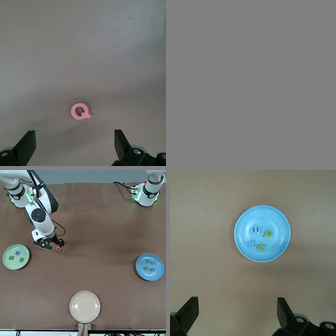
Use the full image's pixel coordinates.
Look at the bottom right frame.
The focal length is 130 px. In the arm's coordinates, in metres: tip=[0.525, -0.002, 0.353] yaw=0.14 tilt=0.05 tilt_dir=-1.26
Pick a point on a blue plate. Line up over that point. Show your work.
Blue plate: at (272, 216)
Going straight down, the gripper lands at: (242, 257)
Gap right in the image ≈ 0.114 m
Gap up in the image ≈ 0.149 m
Image right, in the arm's axes = (cos(yaw), sin(yaw)) = (cos(0.14), sin(0.14)) = (0.990, 0.140)
Image up, in the arm's axes = (-sin(yaw), cos(yaw)) = (-0.140, 0.990)
Move = gap right × image right + gap up × image up = 0.114 × (0.990, 0.140) + 0.149 × (-0.140, 0.990) = (0.092, 0.163) m
New position = tip + move = (0.525, -0.002) + (0.092, 0.163) = (0.617, 0.161) m
Distance to move = √(0.092² + 0.163²) = 0.187 m
Lined up to begin with (within 0.02 m)? 0.187 ≥ 0.02, so no
